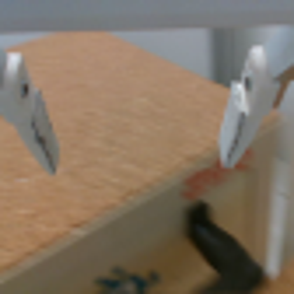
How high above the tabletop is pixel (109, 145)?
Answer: It's 0 cm up.
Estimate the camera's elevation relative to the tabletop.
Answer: It's 20 cm up.
